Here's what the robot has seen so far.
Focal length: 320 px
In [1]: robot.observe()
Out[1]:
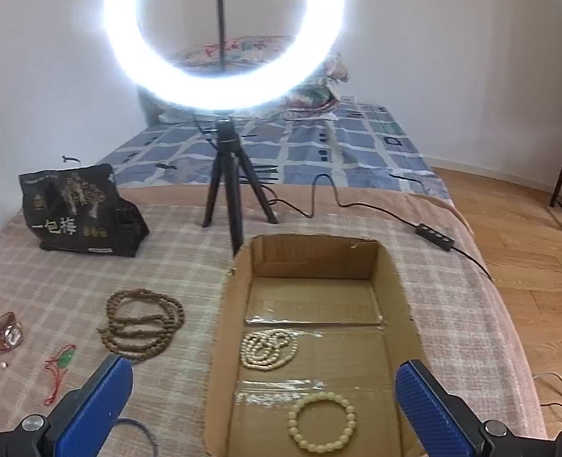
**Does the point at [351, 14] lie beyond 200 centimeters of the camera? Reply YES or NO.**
NO

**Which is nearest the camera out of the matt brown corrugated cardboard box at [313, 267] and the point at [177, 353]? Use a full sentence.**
Looking at the matt brown corrugated cardboard box at [313, 267] and the point at [177, 353], the camera sits closer to the point at [177, 353].

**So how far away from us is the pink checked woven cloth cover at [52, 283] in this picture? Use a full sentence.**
The camera is separated from the pink checked woven cloth cover at [52, 283] by 40.0 centimeters.

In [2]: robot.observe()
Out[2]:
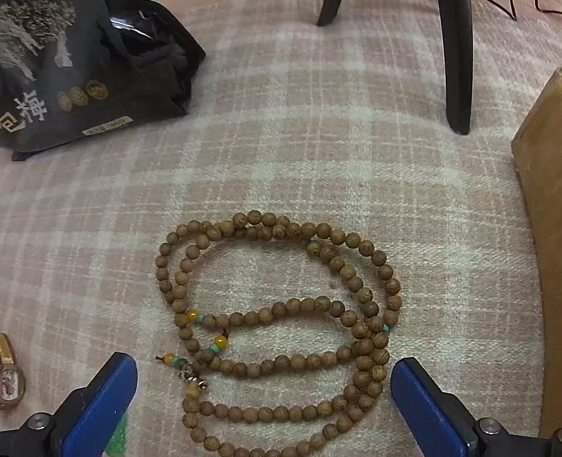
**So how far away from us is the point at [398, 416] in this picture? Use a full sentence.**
Looking through the camera, the point at [398, 416] is about 10.6 centimeters away.

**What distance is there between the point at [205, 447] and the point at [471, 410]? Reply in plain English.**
Straight-line distance, the point at [205, 447] to the point at [471, 410]: 11.5 centimeters.

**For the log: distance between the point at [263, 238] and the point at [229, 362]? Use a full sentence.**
The point at [263, 238] and the point at [229, 362] are 5.8 centimeters apart.

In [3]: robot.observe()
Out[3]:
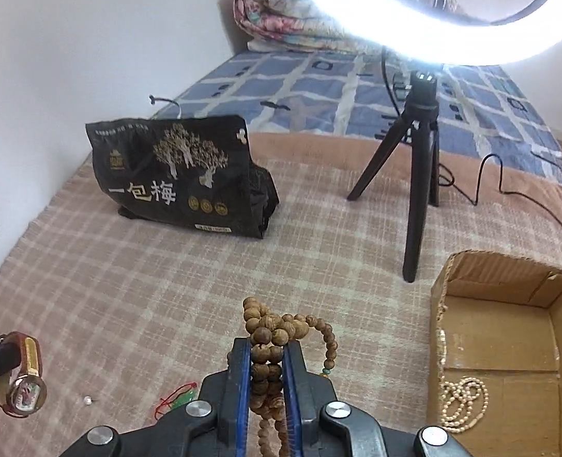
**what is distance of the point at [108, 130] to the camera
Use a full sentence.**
Seen from the camera, the point at [108, 130] lies at a depth of 33.9 centimeters.

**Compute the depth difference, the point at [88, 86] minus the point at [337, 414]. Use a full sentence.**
Seen from the camera, the point at [88, 86] lies further off than the point at [337, 414] by about 45.2 centimeters.

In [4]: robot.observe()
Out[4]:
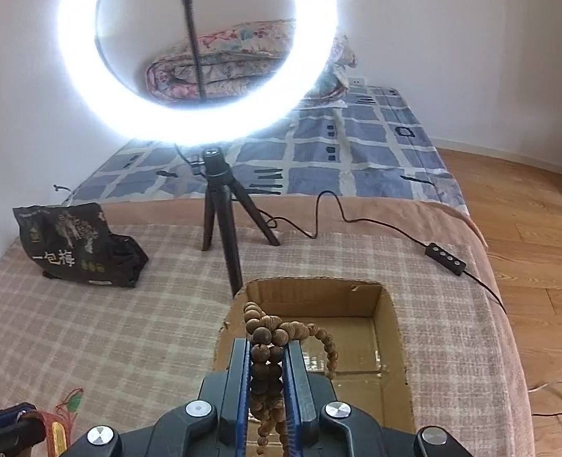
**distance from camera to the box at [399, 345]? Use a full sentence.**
Relative to the camera, the box at [399, 345] sits at a depth of 28.1 centimeters.

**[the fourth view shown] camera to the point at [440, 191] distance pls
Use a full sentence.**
The point at [440, 191] is at a depth of 63.8 centimeters.

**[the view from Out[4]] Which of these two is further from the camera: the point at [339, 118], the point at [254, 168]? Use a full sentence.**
Of the point at [339, 118] and the point at [254, 168], the camera is farther from the point at [339, 118].

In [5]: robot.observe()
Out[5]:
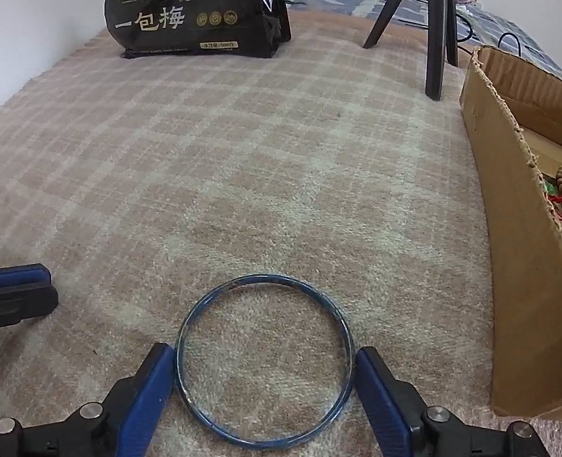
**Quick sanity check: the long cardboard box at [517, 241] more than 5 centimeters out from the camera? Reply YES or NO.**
YES

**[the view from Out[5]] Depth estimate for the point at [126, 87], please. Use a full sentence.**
The point at [126, 87] appears at a camera distance of 28.5 centimeters.

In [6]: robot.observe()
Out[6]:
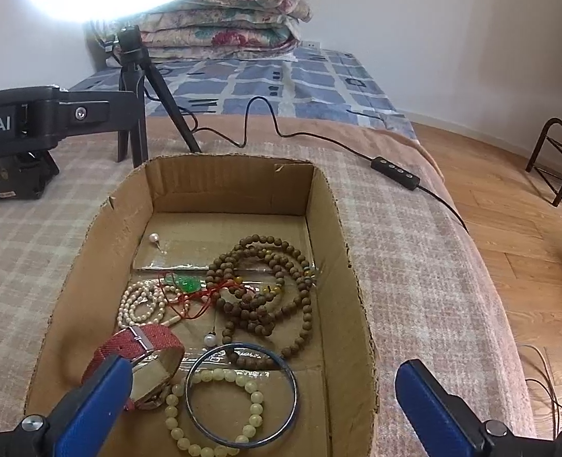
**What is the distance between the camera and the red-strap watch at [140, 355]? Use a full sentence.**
Along the camera's viewing axis, the red-strap watch at [140, 355] is 13.7 centimeters out.

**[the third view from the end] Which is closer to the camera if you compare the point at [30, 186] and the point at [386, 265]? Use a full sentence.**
Of the two, the point at [30, 186] and the point at [386, 265], the one nearest the camera is the point at [386, 265].

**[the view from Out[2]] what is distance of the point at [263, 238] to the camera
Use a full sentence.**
From the look of it, the point at [263, 238] is 14.6 centimeters from the camera.

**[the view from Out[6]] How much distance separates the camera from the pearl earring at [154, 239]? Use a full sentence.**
The z-distance from the camera to the pearl earring at [154, 239] is 27.4 centimeters.

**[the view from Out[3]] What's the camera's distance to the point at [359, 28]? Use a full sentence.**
Along the camera's viewing axis, the point at [359, 28] is 20.2 centimeters out.

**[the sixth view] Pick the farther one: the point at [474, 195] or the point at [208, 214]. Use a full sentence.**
Out of the point at [474, 195] and the point at [208, 214], the one further from the camera is the point at [474, 195].

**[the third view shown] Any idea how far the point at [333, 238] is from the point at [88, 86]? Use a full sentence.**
The Euclidean distance from the point at [333, 238] to the point at [88, 86] measures 57.0 centimeters.

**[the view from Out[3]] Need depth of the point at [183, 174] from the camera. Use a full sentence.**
The range from the camera to the point at [183, 174] is 35.0 centimeters.

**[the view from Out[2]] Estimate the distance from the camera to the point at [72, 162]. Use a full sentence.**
The distance between the lens and the point at [72, 162] is 21.0 centimeters.

